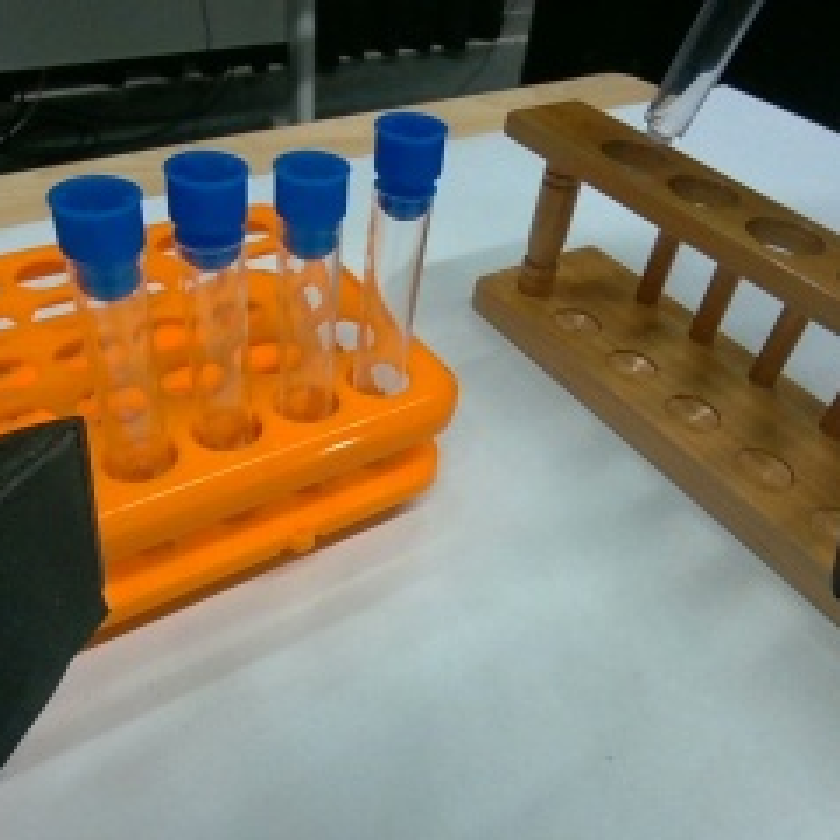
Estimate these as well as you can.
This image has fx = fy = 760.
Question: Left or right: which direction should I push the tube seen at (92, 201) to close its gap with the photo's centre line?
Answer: right

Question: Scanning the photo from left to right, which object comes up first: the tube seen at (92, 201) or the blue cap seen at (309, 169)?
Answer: the tube

